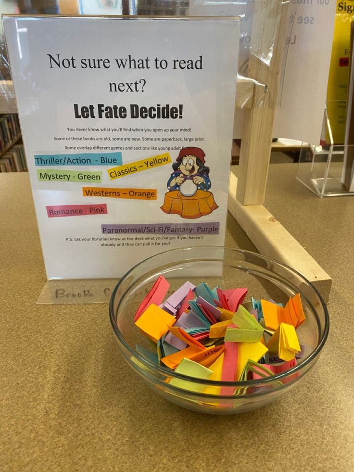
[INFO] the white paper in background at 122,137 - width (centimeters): 19.8
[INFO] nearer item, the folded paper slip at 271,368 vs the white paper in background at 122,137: folded paper slip
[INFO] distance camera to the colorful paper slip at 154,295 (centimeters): 52.6
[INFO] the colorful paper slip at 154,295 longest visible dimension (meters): 0.049
